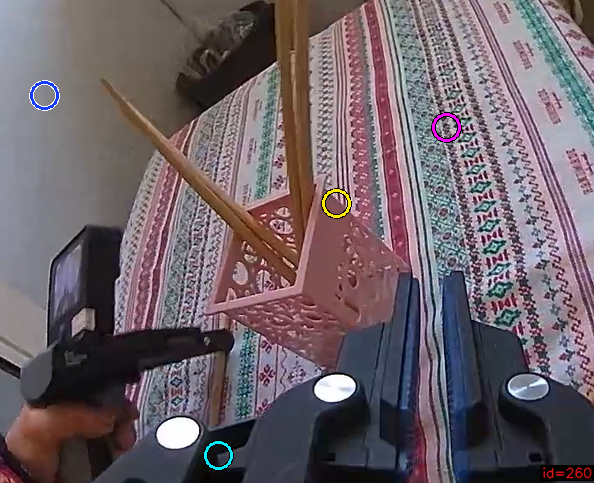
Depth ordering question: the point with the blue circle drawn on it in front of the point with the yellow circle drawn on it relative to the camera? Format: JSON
{"answer": false}
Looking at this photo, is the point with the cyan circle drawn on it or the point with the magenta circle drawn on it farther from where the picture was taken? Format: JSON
{"answer": "point with the magenta circle drawn on it"}
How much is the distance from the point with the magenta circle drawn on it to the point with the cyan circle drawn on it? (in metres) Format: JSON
{"answer_m": 0.355}
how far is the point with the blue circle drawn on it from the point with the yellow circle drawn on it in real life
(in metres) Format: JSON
{"answer_m": 0.688}
